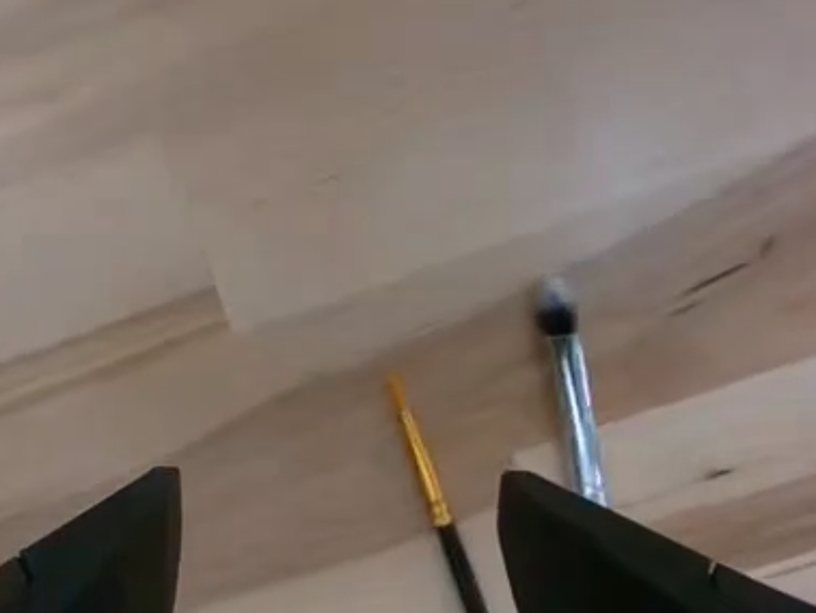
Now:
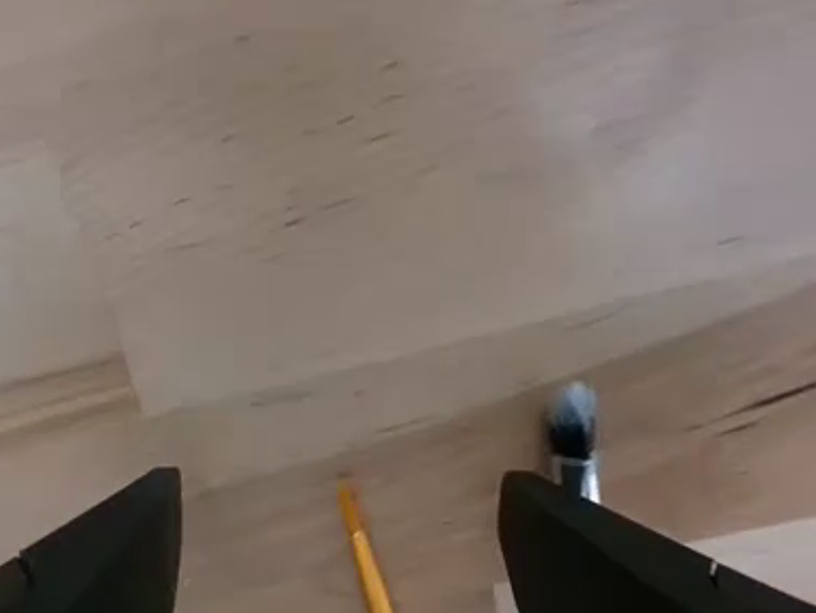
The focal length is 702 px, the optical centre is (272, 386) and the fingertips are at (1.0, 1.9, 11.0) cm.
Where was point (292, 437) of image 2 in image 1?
[347, 340]
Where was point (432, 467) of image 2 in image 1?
[458, 354]
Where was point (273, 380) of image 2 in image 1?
[329, 297]
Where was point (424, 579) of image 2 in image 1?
[462, 451]
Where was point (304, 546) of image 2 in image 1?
[362, 432]
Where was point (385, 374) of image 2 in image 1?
[413, 283]
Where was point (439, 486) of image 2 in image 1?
[465, 370]
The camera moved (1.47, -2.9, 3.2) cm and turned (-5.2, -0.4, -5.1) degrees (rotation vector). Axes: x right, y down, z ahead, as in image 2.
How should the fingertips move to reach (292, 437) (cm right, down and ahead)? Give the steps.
Match in image 1: (347, 340)
Lens distortion: small
Corrected for the turn = (347, 340) rotated by (5.2, 0.4, 5.1) degrees = (359, 283)
Disparity in y = 283 - 437 = -154 px
Pixels from centre = 283 - 386 = -103 px
Depth = (focal length × move down - pixels from centre × move ahead) / disparity = (702 × (-2.9) - (-103) × 3.2) / (-154) = (-2035.8 - (-329.6)) / (-154) = -1706.2 / (-154) = 11.1 cm
Right of the camera = (x - centre x) × depth / focal length = (292 - 272) × 11.1 / 702 = 0.3 cm
Down from the camera = (y - centre y) × depth / focal length = (437 - 386) × 11.1 / 702 = 0.8 cm
Offset = (right, down, depth) - fingertips = (0.3, 0.8, 11.1) - (1.0, 1.9, 11.0) = (-0.7, -1.1, 0.1) cm
Between the fingers? maybe
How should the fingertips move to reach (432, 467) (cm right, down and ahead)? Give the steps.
Match in image 1: (458, 354)
Lens distortion: small
Corrected for the turn = (458, 354) rotated by (5.2, 0.4, 5.1) degrees = (470, 307)
Disparity in y = 307 - 467 = -160 px
Pixels from centre = 307 - 386 = -79 px
Depth = (focal length × move down - pixels from centre × move ahead) / disparity = (702 × (-2.9) - (-79) × 3.2) / (-160) = (-2035.8 - (-252.8)) / (-160) = -1783 / (-160) = 11.1 cm
Right of the camera = (x - centre x) × depth / focal length = (432 - 272) × 11.1 / 702 = 2.5 cm
Down from the camera = (y - centre y) × depth / focal length = (467 - 386) × 11.1 / 702 = 1.3 cm
Offset = (right, down, depth) - fingertips = (2.5, 1.3, 11.1) - (1.0, 1.9, 11.0) = (1.5, -0.6, 0.1) cm
Between the fingers? yes
